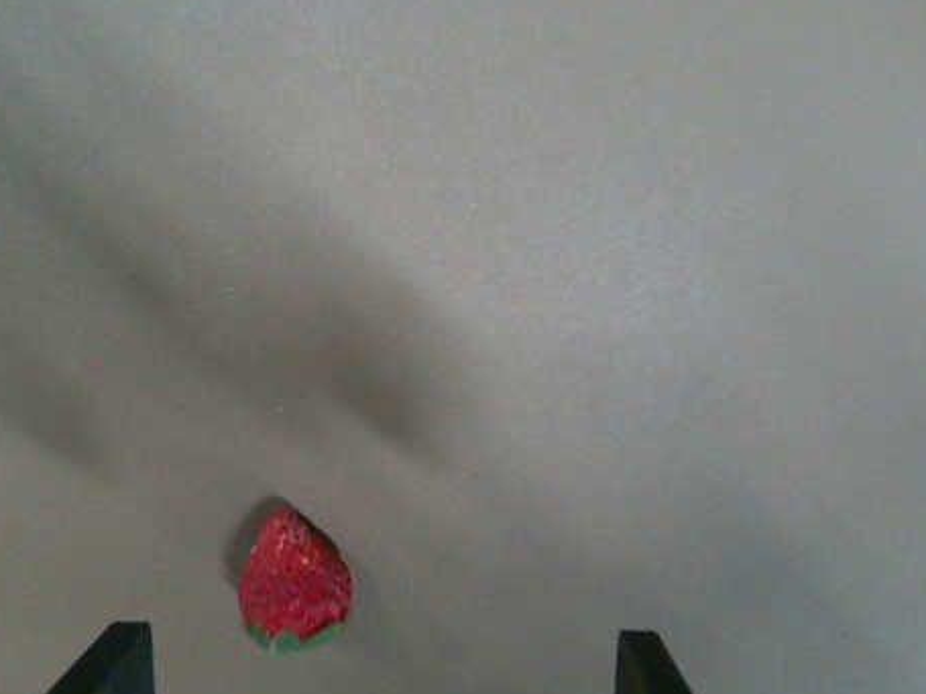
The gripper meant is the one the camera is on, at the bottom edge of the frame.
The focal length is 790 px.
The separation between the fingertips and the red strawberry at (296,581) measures 6cm.
